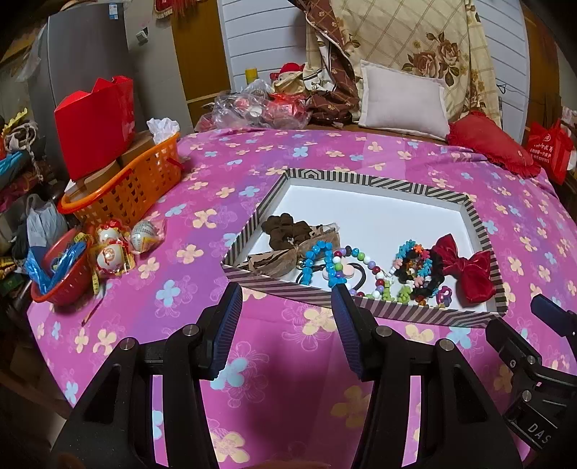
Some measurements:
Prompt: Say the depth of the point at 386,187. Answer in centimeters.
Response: 33.3 centimeters

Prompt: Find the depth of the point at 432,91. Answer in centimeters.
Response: 67.3 centimeters

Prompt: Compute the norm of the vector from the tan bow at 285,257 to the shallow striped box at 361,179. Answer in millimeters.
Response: 198 millimeters

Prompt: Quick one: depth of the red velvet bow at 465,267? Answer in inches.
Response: 7.8 inches

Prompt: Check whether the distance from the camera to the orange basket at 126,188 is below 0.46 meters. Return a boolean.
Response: True

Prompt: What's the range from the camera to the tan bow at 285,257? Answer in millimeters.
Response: 243 millimeters

